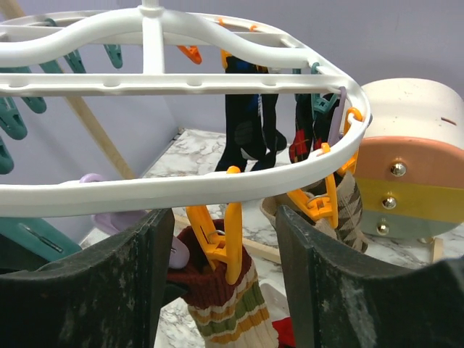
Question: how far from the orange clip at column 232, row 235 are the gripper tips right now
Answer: 1.8 cm

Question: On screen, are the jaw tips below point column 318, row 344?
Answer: no

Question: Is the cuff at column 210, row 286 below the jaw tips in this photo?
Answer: yes

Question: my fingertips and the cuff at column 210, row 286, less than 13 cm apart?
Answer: yes

